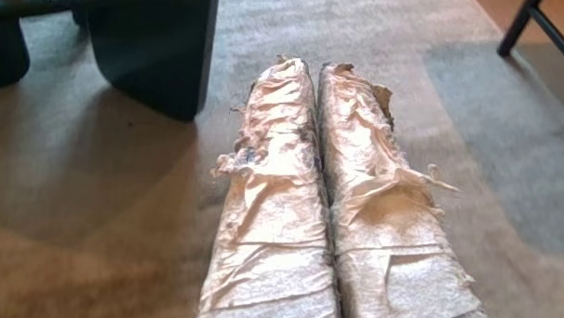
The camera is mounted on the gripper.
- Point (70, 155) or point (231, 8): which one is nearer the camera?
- Point (70, 155)
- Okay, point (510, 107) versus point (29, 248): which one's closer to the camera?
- Point (29, 248)
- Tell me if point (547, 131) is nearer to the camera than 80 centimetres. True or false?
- False
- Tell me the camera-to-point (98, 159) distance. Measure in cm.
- 101.7 centimetres
